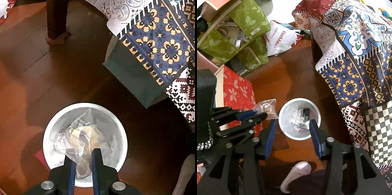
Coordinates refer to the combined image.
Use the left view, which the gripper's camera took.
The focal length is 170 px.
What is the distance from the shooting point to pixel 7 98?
1.682ft

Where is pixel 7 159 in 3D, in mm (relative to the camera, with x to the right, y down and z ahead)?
(-295, 199, 452)

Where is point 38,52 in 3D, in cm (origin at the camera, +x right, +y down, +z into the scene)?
(-22.4, -17.9, 59.2)

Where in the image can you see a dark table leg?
(56, 12)

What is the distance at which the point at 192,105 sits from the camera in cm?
27.9

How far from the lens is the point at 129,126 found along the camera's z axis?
22.83 inches

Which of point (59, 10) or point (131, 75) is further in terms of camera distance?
point (131, 75)

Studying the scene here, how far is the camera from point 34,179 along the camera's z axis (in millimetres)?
453

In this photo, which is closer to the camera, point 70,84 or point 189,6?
point 189,6

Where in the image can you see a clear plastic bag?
(82, 135)

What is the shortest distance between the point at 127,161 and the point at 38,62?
48.4 centimetres

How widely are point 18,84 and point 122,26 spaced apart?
1.478 ft

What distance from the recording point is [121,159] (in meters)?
0.347

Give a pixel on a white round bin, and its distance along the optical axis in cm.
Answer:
(85, 105), 36.4 cm

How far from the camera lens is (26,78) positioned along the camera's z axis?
0.551 meters

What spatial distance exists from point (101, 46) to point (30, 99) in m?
0.352

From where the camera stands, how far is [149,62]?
25.9cm

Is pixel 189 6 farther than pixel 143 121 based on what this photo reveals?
No

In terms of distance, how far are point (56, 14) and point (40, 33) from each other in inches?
6.79

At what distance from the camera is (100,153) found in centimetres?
10.9
